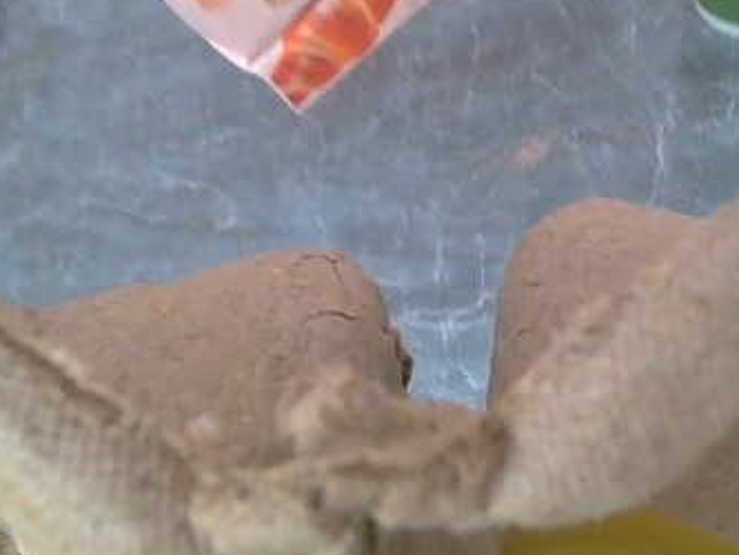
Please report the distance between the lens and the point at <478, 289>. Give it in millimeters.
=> About 397 mm from the camera.
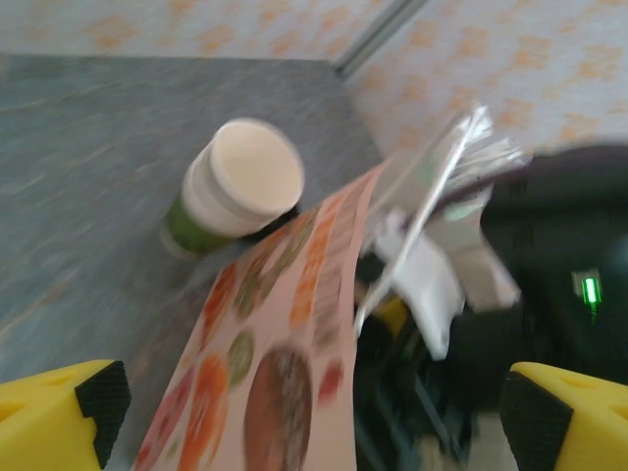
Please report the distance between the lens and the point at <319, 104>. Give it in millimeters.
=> About 689 mm from the camera.
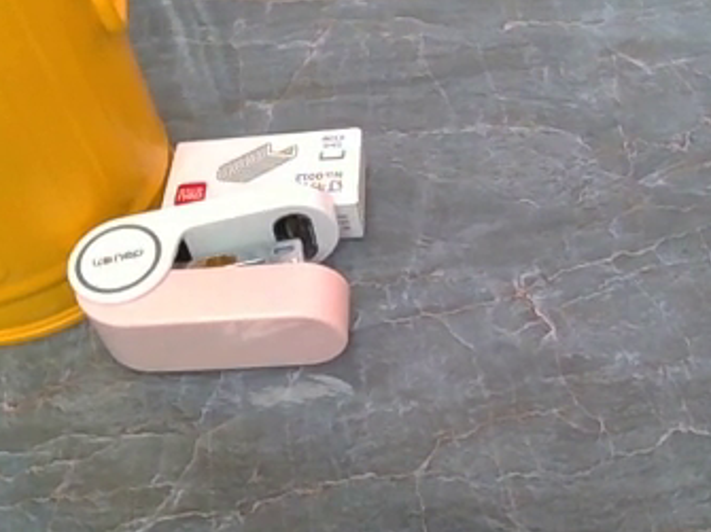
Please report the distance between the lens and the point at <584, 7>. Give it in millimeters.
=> About 291 mm from the camera.
